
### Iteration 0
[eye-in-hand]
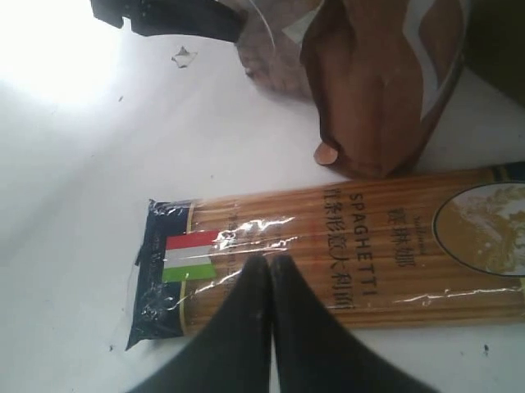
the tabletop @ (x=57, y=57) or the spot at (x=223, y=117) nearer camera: The spot at (x=223, y=117)
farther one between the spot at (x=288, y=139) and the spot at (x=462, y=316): The spot at (x=288, y=139)
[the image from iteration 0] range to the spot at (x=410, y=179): 241 mm

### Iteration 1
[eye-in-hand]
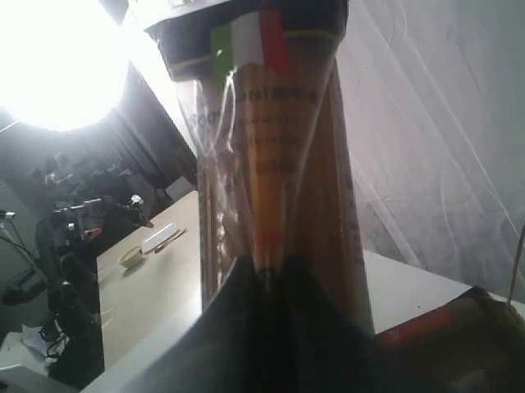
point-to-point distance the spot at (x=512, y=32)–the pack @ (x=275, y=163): 497 mm
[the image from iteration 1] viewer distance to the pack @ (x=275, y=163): 113 mm
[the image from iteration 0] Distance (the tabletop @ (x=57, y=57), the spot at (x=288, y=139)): 275 mm

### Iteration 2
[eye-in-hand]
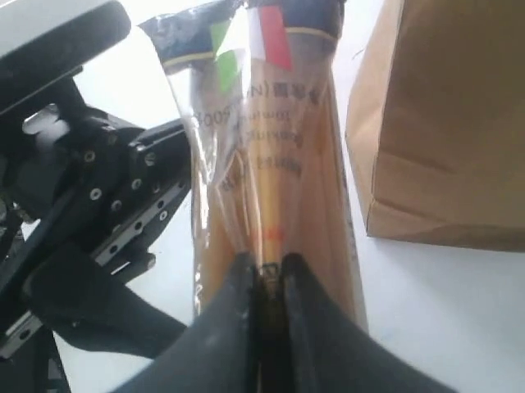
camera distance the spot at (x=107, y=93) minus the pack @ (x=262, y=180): 530 mm
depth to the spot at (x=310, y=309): 83 mm

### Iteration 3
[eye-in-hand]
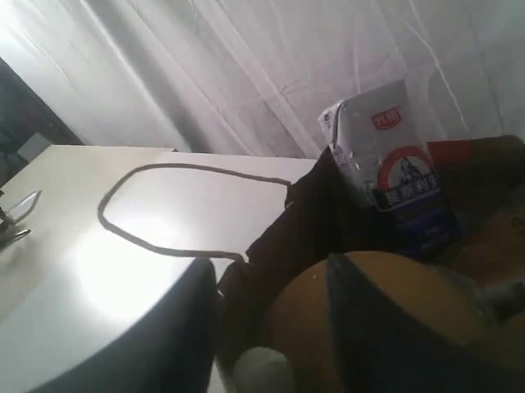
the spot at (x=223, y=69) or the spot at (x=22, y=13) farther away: The spot at (x=22, y=13)
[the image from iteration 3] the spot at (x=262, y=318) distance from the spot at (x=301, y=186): 96 mm
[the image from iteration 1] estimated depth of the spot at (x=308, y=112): 119 mm
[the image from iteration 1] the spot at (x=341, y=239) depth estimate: 125 mm
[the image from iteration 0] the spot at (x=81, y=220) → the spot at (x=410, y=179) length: 238 mm
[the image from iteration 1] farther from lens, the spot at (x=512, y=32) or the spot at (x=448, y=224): The spot at (x=448, y=224)
